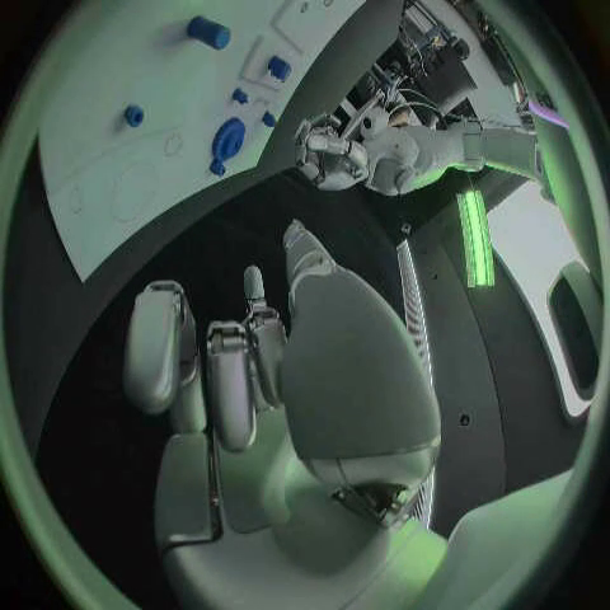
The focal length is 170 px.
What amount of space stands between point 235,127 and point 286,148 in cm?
32.6

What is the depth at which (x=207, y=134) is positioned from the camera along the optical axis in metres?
0.169

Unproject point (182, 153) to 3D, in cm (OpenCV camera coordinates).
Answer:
(-14.9, -15.4, 15.5)

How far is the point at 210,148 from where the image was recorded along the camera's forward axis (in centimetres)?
19.4

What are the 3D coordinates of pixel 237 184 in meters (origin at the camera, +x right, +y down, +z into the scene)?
(-0.156, -0.239, 0.373)

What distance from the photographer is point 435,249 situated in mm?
1866

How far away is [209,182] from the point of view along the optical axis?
9.92 inches

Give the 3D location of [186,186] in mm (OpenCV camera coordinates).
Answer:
(-173, -145, 205)

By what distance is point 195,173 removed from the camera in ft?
0.670

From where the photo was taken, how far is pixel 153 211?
171 millimetres

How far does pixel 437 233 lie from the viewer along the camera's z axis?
194.3 centimetres

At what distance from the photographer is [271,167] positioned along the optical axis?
1.569 ft

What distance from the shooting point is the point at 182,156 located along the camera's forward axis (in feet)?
0.524

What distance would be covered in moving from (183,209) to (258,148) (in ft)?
0.644

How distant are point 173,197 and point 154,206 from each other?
35 mm
